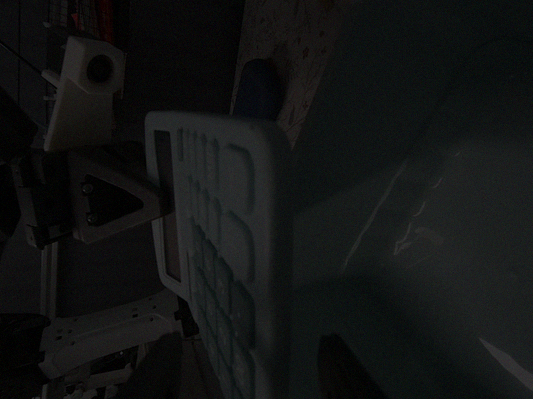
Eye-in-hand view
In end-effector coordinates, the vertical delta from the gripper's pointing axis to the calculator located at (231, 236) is 3 cm up.
